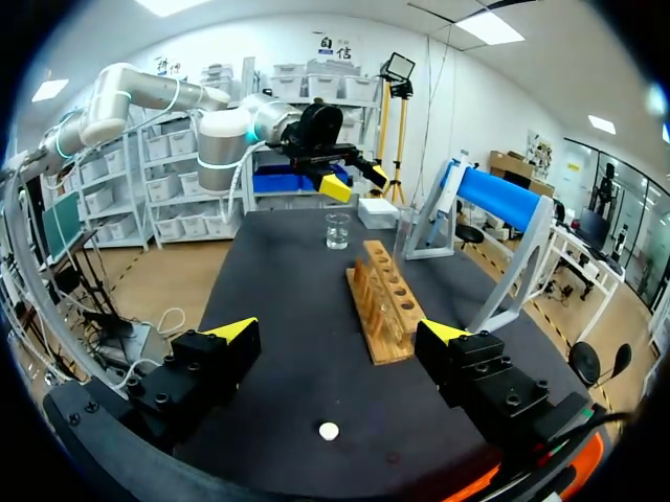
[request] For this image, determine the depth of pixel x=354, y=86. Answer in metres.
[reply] It's 1.562 m away.
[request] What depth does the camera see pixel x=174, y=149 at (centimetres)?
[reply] Somewhere near 149.3 cm.
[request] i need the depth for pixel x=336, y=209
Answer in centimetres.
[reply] Estimated at 88.1 cm.
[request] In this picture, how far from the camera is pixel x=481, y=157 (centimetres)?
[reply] 264.3 cm.
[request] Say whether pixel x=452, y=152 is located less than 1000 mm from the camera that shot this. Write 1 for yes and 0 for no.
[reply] 0
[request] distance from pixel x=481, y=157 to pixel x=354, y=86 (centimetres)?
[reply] Around 227.5 cm.
